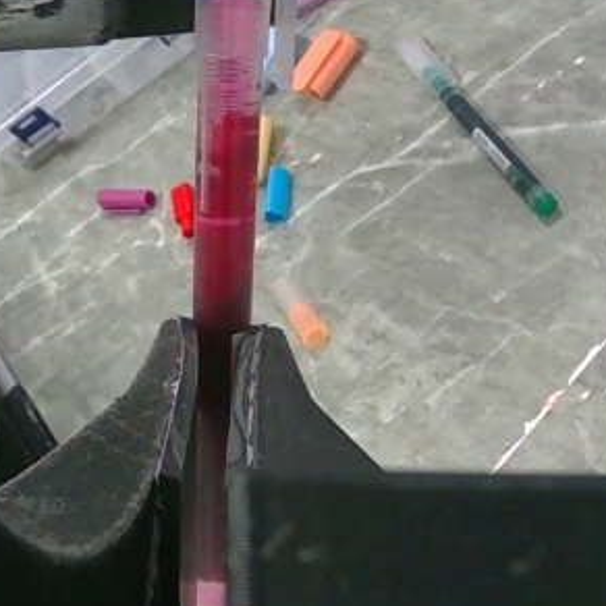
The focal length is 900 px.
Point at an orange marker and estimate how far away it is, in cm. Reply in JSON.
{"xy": [335, 48], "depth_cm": 50.8}
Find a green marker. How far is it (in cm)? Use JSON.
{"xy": [420, 59], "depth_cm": 48.3}
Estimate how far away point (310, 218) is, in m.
0.474
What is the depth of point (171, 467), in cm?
8.8
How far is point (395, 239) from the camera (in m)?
0.438
